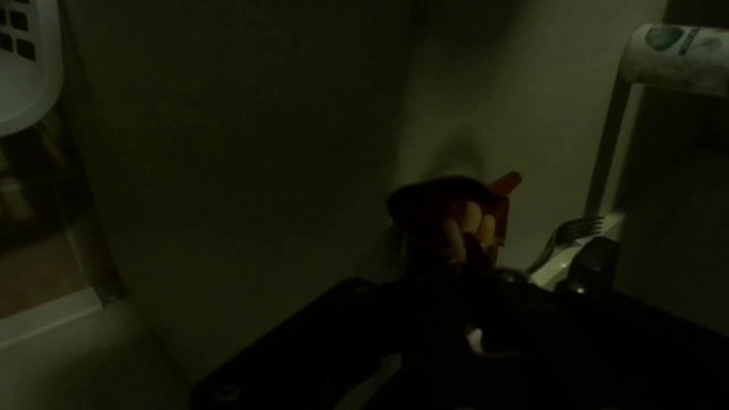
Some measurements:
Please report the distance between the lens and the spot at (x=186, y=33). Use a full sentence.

The range from the camera to the spot at (x=186, y=33) is 27.8 cm.

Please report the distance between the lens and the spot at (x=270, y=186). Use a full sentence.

The range from the camera to the spot at (x=270, y=186) is 25.7 cm.

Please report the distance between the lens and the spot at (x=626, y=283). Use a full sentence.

The range from the camera to the spot at (x=626, y=283) is 61.2 cm.

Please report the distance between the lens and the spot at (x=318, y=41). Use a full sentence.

The range from the camera to the spot at (x=318, y=41) is 18.5 cm.

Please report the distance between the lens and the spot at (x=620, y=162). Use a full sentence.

The range from the camera to the spot at (x=620, y=162) is 40.4 cm.

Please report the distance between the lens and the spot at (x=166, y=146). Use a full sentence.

The range from the camera to the spot at (x=166, y=146) is 38.6 cm.

